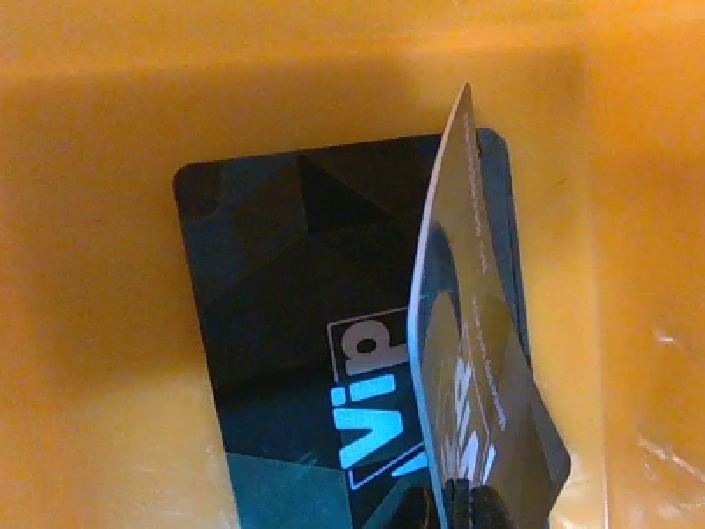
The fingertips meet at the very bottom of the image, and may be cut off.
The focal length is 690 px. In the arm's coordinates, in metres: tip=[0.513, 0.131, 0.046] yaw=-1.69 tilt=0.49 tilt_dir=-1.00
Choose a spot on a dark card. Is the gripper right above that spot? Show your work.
Dark card: pixel (299, 371)
Spot straight below the gripper: (383, 443)
Gap right in the image ≈ -0.014 m
Gap up in the image ≈ 0.014 m
Image right, in the arm's axes = (cos(yaw), sin(yaw)) = (cos(-1.69), sin(-1.69)) = (-0.119, -0.993)
Image up, in the arm's axes = (-sin(yaw), cos(yaw)) = (0.993, -0.119)
Move = gap right × image right + gap up × image up = -0.014 × (-0.119, -0.993) + 0.014 × (0.993, -0.119) = (0.016, 0.012) m
Goal = tip + move = (0.513, 0.131) + (0.016, 0.012) = (0.529, 0.143) m
Distance to move = √(0.016² + 0.012²) = 0.02000 m
Lined up (within 0.02 m)? 0.02000 ≥ 0.02, so no
